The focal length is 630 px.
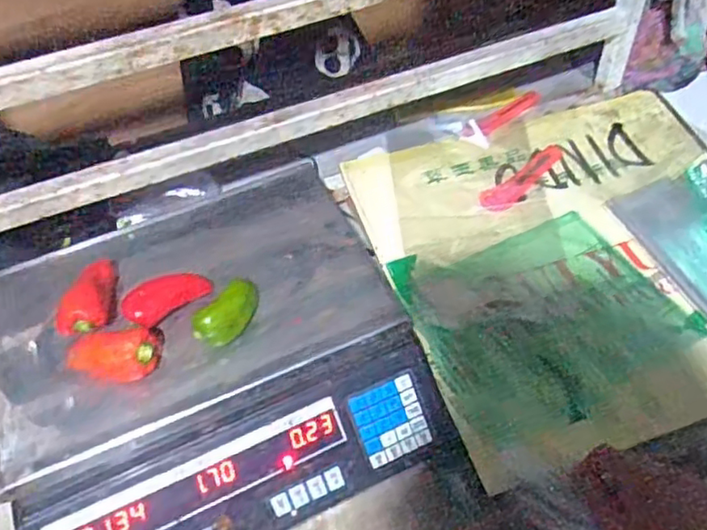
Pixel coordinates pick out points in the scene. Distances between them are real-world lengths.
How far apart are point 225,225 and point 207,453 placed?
0.21 meters

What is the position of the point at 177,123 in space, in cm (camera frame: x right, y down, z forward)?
(-28.4, -22.9, 102.4)

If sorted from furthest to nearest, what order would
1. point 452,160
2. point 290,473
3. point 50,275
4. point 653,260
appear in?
point 452,160
point 653,260
point 50,275
point 290,473

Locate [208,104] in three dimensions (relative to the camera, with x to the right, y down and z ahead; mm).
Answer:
(-232, -256, 1012)

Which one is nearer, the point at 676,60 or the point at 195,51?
the point at 195,51

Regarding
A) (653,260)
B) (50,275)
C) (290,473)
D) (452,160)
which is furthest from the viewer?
(452,160)

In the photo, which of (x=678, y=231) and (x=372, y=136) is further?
(x=372, y=136)

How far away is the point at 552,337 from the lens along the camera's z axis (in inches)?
24.37

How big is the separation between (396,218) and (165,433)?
0.34 meters

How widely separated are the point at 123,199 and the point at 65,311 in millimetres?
240

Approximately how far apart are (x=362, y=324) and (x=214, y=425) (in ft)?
0.47

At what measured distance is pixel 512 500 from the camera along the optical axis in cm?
52.7

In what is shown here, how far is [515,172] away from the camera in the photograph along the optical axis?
0.76 metres

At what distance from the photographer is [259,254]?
0.58 meters

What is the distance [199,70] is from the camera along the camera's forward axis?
99.8cm

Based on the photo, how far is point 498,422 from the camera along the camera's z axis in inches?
21.87

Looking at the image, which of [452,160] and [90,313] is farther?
[452,160]

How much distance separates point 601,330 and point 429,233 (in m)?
0.21

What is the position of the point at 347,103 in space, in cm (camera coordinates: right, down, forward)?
(-0.7, -17.1, 67.2)

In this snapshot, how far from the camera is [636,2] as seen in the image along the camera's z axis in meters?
0.74

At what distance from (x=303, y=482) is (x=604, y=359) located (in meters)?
0.30

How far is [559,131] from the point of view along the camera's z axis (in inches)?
31.49

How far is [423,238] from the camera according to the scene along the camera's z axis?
0.70m
